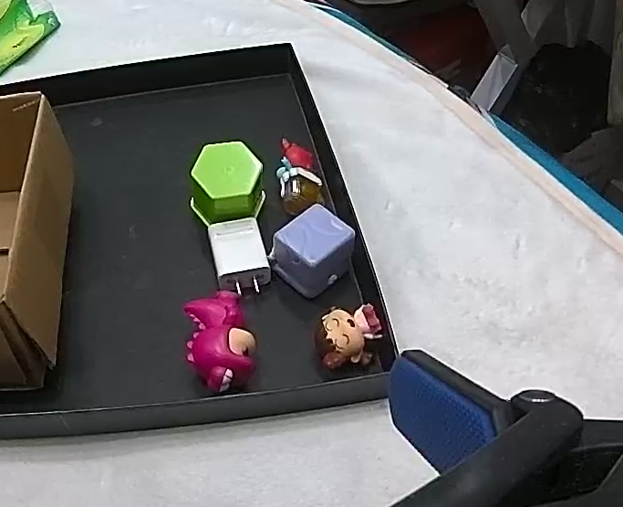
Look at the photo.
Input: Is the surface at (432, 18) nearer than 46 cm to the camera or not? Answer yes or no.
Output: no
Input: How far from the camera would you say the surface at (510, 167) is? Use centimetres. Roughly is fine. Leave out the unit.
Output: 56
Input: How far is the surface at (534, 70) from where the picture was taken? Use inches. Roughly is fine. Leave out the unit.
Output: 38
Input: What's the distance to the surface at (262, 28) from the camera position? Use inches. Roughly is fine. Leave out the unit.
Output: 28
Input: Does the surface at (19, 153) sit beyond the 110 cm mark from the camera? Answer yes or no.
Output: no
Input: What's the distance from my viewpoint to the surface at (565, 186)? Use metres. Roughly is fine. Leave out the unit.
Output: 0.55
